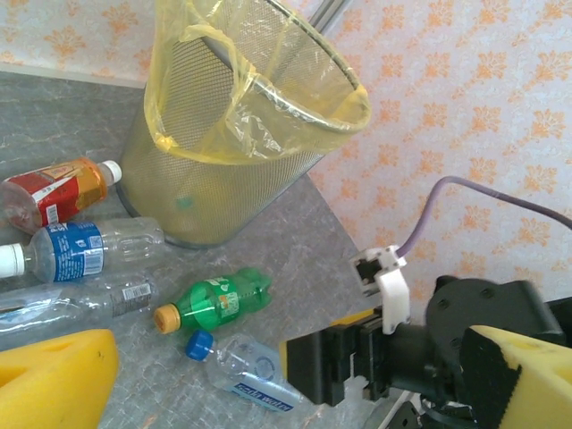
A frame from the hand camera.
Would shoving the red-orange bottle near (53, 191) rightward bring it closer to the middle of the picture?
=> Yes
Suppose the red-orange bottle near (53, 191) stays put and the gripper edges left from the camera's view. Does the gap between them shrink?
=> Yes
